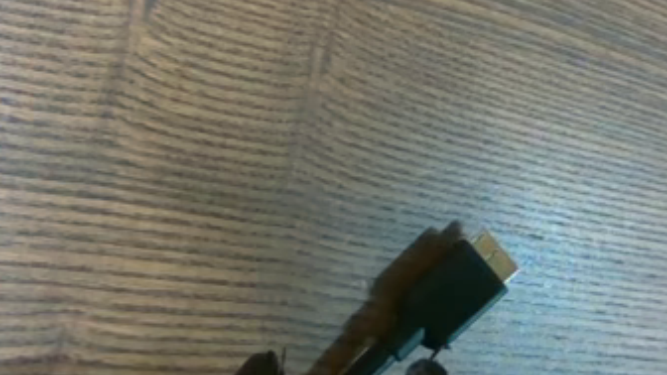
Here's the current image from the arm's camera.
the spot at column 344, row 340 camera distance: 140 mm
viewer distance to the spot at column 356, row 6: 133 mm
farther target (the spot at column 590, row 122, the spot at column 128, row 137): The spot at column 590, row 122
